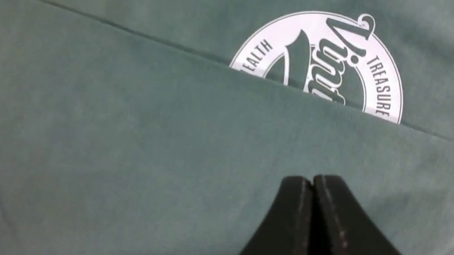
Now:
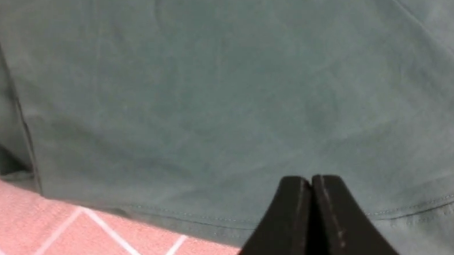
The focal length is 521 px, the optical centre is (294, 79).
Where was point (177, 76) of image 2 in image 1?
[122, 96]
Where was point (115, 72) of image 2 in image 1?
[53, 105]
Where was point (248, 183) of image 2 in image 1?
[222, 203]
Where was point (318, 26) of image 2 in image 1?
[272, 4]
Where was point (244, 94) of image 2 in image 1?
[201, 101]
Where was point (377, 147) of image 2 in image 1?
[362, 130]
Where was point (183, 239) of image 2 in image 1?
out of view
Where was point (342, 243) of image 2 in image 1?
on the gripper
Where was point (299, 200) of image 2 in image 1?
on the gripper
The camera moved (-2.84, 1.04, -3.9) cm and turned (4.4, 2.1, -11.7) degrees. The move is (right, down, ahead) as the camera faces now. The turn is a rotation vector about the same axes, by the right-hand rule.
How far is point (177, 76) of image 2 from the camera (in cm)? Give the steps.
In image 1: (122, 96)
Lens distortion: small
Without the rotation = (122, 96) rotated by (-4.4, -2.1, 11.7) degrees = (96, 99)
Parallax in x = 96 − 177 = -81 px
Pixels from centre = 96 − 294 = -198 px
Depth = (focal length × move right − pixels from centre × move ahead) / parallax = (521 × (-2.84) − (-198) × (-3.9)) / (-81) = (-1479.64 − 772.2) / (-81) = -2251.84 / (-81) = 27.8 cm
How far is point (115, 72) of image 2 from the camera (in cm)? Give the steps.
In image 1: (53, 105)
Lens distortion: small
Without the rotation = (53, 105) rotated by (-4.4, -2.1, 11.7) degrees = (24, 93)
Parallax in x = 24 − 115 = -91 px
Pixels from centre = 24 − 294 = -270 px
Depth = (focal length × move right − pixels from centre × move ahead) / parallax = (521 × (-2.84) − (-270) × (-3.9)) / (-91) = (-1479.64 − 1053) / (-91) = -2532.64 / (-91) = 27.8 cm
